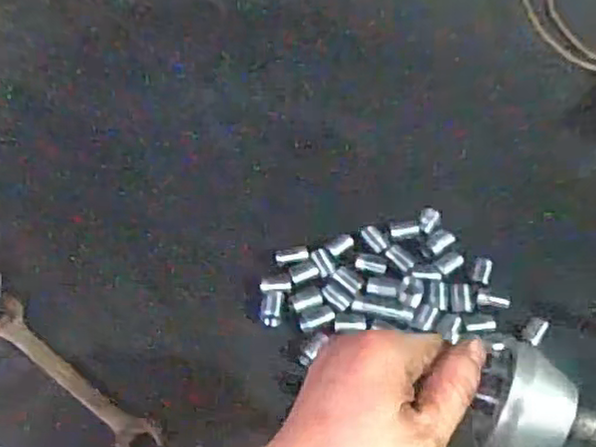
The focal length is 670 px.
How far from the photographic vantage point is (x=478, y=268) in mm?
542

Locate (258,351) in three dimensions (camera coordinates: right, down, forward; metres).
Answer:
(-0.030, 0.096, 0.481)

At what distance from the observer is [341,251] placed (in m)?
0.539

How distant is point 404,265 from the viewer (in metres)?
0.534

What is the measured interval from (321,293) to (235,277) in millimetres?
67

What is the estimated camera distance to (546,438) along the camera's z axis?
0.289m

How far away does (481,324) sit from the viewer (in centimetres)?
50.4

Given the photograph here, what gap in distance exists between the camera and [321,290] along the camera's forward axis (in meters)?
0.514

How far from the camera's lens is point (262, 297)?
1.663 feet

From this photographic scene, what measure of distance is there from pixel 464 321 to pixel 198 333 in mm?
195

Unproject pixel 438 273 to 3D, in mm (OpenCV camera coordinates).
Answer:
(104, 43, 533)

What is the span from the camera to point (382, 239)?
1.804 ft

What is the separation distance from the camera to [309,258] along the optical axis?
0.530 m

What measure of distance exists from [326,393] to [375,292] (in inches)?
8.98

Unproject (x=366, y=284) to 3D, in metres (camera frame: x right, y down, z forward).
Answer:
(0.049, 0.051, 0.522)
